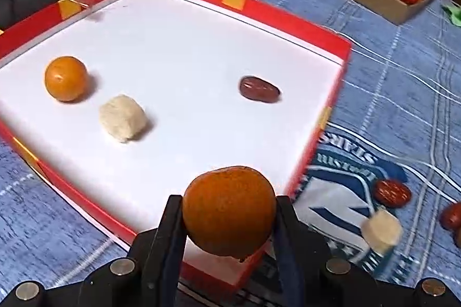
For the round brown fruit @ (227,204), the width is 3cm.
